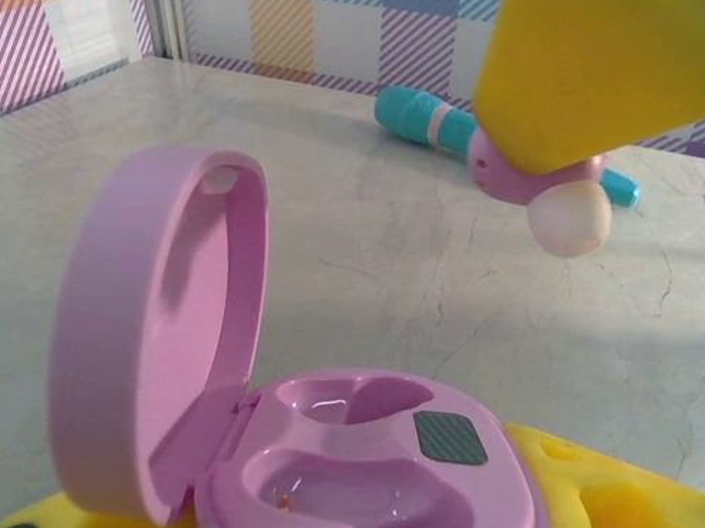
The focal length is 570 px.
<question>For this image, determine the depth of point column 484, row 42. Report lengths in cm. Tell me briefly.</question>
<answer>Roughly 60.9 cm.</answer>
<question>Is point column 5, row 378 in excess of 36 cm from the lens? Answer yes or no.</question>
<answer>No.</answer>
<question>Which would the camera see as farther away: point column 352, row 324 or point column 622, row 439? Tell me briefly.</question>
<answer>point column 352, row 324</answer>
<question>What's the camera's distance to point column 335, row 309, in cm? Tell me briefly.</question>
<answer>Around 33.3 cm.</answer>
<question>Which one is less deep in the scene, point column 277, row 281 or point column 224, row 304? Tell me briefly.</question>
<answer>The nearer one is point column 224, row 304.</answer>
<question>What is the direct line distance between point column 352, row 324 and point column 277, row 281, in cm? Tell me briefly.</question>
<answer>approx 6.0 cm</answer>
